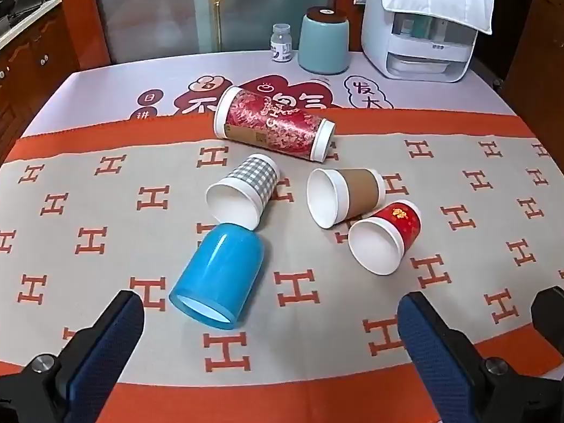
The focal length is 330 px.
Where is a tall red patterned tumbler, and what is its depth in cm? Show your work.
Position in the image: (248, 117)
Edge pixels: (216, 109), (330, 138)
Apparent size = √((330 − 216)² + (138 − 109)²) = 118 px
Actual size ≈ 17.4 cm
Depth = focal length × actual size / apparent size = 330 × 17.4 / 118 = 48.7 cm
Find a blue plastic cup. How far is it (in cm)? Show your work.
Position in the image: (213, 288)
Edge pixels: (190, 260), (251, 287)
Apparent size = √((251 − 190)² + (287 − 260)²) = 67 px
Actual size ≈ 6.9 cm
Depth = focal length × actual size / apparent size = 330 × 6.9 / 67 = 34.0 cm
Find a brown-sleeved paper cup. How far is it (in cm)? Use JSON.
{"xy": [338, 195], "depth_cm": 37.9}
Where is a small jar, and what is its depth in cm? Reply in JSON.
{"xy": [282, 40], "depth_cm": 69.9}
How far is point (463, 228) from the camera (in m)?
0.425
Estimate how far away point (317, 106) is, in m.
0.613
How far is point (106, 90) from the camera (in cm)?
67.7
